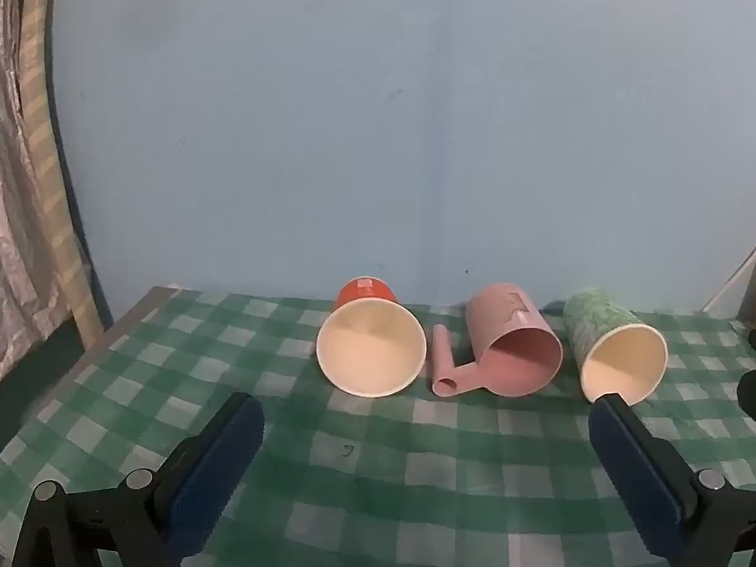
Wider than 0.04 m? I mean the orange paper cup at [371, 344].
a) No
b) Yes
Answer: b
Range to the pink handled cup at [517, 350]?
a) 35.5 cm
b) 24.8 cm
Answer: a
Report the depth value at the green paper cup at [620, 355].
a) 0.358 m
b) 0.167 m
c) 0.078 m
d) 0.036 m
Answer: a
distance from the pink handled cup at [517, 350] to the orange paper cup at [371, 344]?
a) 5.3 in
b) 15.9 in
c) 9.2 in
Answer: a
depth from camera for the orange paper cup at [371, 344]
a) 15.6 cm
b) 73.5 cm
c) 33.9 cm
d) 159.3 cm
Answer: c
